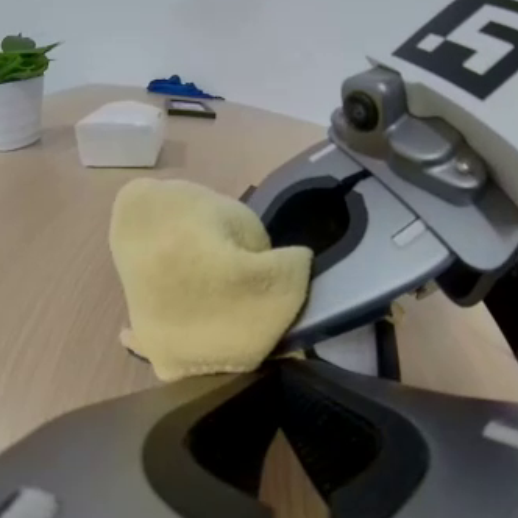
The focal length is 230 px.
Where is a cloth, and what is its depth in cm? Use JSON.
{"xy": [195, 281], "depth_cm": 8.3}
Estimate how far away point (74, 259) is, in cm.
14.0
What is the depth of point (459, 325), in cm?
18.8
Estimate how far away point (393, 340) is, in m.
0.150
